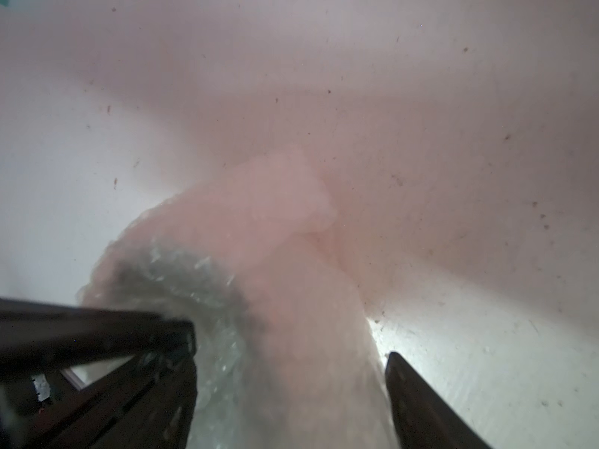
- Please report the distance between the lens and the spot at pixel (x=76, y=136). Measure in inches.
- 10.0 inches
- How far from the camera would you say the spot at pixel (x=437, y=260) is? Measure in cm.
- 14.5 centimetres
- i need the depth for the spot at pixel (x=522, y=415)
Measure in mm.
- 136 millimetres
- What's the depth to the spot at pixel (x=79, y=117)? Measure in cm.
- 24.9 centimetres
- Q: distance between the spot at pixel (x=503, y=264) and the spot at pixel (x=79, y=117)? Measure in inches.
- 14.5 inches
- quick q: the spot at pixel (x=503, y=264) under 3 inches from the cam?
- no
